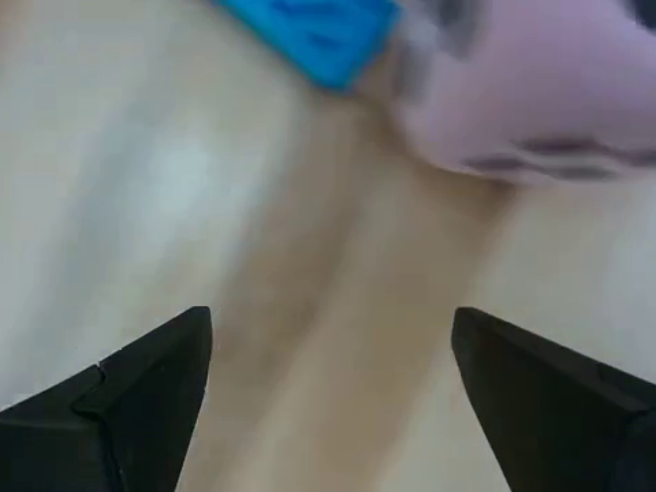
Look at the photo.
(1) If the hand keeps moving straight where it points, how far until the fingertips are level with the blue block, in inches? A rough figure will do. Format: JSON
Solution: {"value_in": 2}
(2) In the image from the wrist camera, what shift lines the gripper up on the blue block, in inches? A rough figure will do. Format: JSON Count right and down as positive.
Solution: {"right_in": 0, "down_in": -3}
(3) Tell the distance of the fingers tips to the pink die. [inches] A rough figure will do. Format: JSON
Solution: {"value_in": 3}
